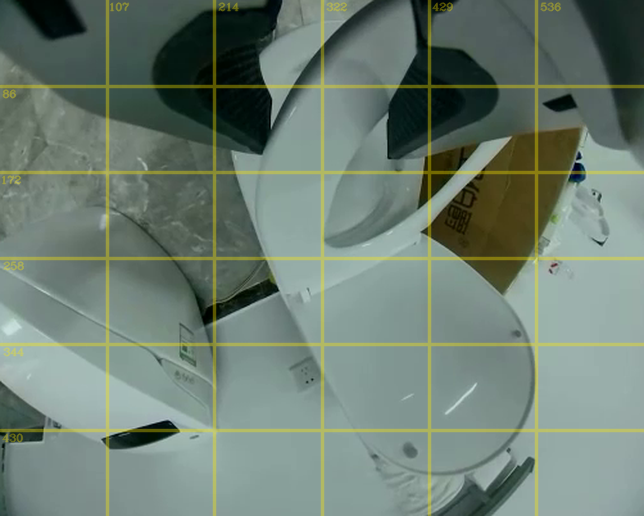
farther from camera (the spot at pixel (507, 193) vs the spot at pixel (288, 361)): The spot at pixel (288, 361).
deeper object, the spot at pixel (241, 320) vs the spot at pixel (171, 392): The spot at pixel (241, 320).
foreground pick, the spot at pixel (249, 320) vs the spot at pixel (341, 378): The spot at pixel (341, 378).
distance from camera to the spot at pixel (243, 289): 0.818 m.
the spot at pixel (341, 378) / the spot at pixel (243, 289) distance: 0.678 m.
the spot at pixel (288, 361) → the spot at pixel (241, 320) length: 0.260 m.
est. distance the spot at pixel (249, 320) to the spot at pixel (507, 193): 0.910 m.
